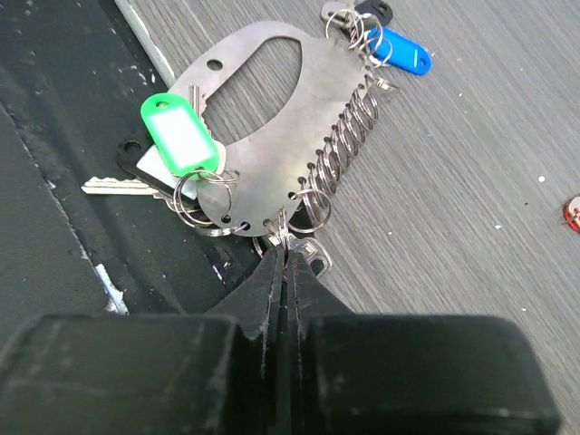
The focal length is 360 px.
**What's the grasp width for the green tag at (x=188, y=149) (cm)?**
2.2 cm

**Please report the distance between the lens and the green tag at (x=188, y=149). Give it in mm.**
150 mm

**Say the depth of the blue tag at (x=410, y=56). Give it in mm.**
231 mm

